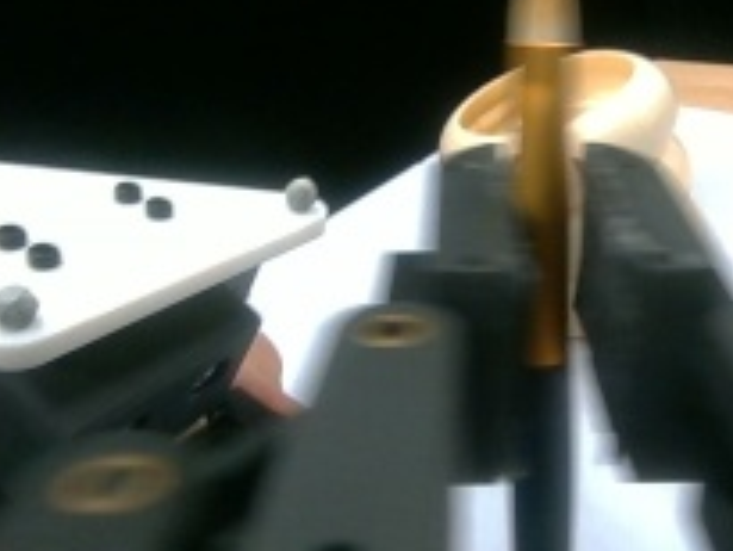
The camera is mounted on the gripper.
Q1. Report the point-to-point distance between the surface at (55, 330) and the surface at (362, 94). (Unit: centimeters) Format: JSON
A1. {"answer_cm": 97.2}

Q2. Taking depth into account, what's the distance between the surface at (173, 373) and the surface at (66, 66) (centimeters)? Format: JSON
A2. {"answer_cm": 83.3}

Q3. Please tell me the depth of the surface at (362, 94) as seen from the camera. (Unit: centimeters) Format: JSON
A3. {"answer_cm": 106.4}

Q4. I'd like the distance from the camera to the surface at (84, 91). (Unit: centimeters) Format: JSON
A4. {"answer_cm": 91.2}

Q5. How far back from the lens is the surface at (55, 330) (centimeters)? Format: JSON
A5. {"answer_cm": 12.8}

